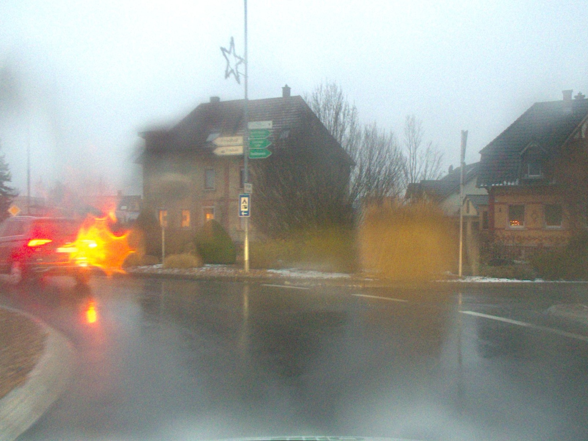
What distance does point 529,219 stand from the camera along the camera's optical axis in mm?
36419

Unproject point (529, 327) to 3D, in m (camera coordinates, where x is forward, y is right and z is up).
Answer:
(9.11, 3.59, -1.57)

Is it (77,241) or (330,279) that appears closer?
(77,241)

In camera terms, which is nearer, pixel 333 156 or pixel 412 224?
pixel 412 224

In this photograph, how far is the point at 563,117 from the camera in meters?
39.1

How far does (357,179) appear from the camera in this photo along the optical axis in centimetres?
2269

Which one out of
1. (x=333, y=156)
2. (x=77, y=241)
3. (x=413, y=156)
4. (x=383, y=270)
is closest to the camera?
(x=77, y=241)

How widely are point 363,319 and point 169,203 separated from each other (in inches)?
362

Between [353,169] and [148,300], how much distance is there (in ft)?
34.6

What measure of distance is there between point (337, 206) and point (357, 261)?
4.79 metres

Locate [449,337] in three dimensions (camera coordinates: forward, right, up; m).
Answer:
(16.26, 4.25, -3.06)

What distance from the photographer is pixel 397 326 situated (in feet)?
52.5

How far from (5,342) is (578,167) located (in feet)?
69.0

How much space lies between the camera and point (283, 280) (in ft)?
52.1

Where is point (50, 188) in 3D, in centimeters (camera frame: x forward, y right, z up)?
(3688, -1522, 191)

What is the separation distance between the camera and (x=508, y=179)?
36625 mm

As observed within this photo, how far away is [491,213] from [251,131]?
24.3 meters

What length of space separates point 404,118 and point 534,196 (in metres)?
14.7

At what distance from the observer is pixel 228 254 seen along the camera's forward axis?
2465cm

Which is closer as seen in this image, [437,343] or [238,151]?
[437,343]

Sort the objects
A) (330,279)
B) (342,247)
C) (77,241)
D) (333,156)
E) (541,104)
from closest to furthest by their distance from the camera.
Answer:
(77,241), (330,279), (342,247), (333,156), (541,104)

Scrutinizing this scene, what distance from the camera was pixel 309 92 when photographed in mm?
24702

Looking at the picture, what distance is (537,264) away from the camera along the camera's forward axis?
16784 millimetres
